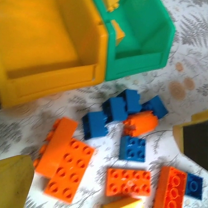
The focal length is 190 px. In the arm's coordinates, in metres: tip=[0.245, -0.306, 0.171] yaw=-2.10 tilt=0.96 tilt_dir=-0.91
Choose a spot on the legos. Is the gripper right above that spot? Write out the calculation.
Legos: pixel (129, 181)
Going straight down, the gripper lands at: (68, 169)
Error right in the image ≈ 0.081 m
Error up in the image ≈ -0.014 m
Image right, in the arm's axes = (cos(yaw), sin(yaw)) = (cos(-2.10), sin(-2.10)) = (-0.505, -0.863)
Image up, in the arm's axes = (-sin(yaw), cos(yaw)) = (0.863, -0.505)
Move = error right · image right + error up · image up = 0.081 · (-0.505, -0.863) + (-0.014) · (0.863, -0.505) = (-0.053, -0.063) m
Target = tip + move = (0.245, -0.306) + (-0.053, -0.063) = (0.192, -0.369) m
Distance to move = √((-0.053)² + (-0.063)²) = 0.082 m
Lined up (within 0.02 m)? 0.082 ≥ 0.02, so no
